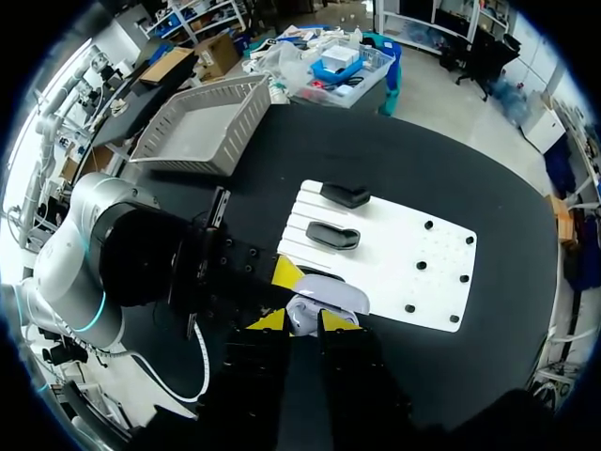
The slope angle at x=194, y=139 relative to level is 0°.
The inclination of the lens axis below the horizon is 70°.
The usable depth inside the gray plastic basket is 79 millimetres.
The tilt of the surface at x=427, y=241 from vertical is 90°.
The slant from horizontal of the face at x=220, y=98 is 83°.
